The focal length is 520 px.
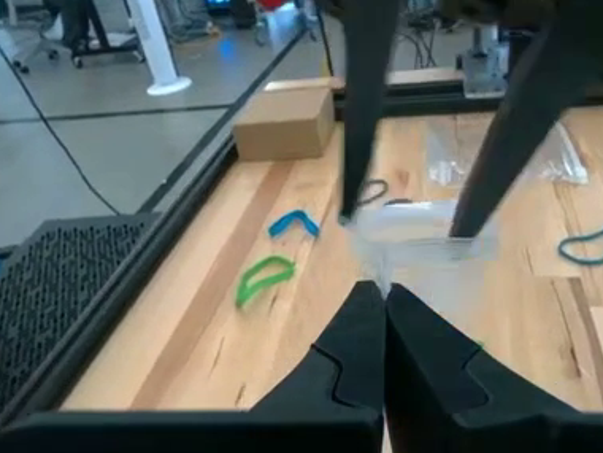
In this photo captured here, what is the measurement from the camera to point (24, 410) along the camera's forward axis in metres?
0.351

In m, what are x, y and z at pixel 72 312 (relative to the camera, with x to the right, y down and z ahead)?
(-0.303, 0.114, 0.702)

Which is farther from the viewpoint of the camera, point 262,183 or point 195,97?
point 195,97

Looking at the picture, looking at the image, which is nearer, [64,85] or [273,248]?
[273,248]

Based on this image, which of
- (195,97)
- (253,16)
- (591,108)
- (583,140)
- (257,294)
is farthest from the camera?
(253,16)

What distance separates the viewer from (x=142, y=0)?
310.4 centimetres

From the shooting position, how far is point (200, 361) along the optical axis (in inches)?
14.90

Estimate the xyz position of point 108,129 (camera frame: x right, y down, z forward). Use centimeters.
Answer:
(-111.9, -56.5, 306.5)

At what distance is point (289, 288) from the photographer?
428 millimetres

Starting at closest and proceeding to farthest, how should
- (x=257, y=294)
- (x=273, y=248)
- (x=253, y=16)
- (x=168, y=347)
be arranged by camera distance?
1. (x=168, y=347)
2. (x=257, y=294)
3. (x=273, y=248)
4. (x=253, y=16)

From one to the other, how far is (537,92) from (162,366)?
1.096 ft

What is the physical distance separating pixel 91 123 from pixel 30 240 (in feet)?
8.426

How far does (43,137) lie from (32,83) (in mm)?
1382

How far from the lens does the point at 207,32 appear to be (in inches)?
164.30

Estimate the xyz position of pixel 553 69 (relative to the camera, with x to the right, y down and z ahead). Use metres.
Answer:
(0.061, -0.038, 0.120)

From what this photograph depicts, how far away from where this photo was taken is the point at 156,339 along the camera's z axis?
16.02 inches

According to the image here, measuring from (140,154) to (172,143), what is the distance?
0.168m

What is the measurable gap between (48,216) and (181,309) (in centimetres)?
212.1

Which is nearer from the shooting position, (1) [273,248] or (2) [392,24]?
(2) [392,24]

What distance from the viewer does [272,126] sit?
606 mm

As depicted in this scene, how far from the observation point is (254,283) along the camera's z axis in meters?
0.442

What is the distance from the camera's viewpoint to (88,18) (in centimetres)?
398.3

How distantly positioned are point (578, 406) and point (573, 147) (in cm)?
33.2
